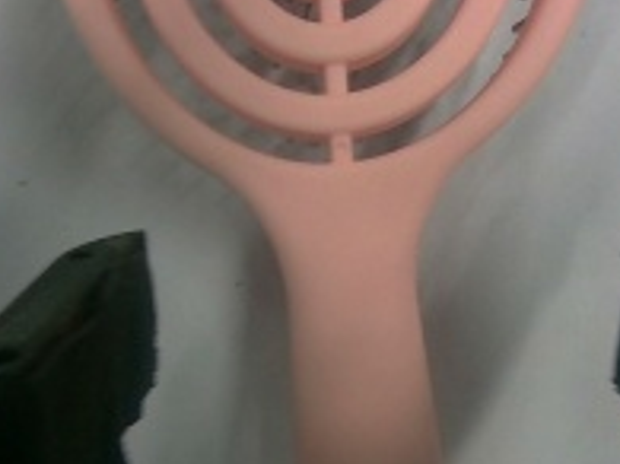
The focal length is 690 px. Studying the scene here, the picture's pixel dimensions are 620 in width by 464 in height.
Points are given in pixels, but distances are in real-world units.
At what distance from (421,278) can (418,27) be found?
1.95 inches

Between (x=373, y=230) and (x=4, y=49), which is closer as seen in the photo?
(x=373, y=230)

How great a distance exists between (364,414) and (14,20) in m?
0.092

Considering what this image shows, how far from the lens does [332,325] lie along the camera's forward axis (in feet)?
0.327

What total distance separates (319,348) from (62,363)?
40 mm

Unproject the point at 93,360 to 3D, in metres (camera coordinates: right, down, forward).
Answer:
(-0.024, 0.014, 0.077)

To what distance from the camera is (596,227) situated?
0.125 meters

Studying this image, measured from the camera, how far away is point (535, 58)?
92mm

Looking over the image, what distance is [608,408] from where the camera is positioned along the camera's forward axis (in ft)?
0.410

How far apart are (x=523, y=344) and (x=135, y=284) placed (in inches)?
2.84

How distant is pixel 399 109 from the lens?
95mm

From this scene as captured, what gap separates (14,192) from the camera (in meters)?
0.125

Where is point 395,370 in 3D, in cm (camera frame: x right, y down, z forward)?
(1.3, 2.0, 10.0)

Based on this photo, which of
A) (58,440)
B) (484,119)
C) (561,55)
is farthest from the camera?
(561,55)

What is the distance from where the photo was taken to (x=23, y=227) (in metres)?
0.125

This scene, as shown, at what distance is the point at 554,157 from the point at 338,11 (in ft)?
0.195

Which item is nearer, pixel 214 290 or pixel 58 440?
pixel 58 440

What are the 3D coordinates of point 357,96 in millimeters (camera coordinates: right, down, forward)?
(6, -18, 91)

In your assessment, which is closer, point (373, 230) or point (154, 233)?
point (373, 230)

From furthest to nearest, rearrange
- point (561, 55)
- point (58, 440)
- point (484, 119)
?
point (561, 55)
point (484, 119)
point (58, 440)

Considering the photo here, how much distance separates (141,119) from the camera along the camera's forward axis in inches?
3.76

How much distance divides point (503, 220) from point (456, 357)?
2.6 cm

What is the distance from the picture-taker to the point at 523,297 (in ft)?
0.409
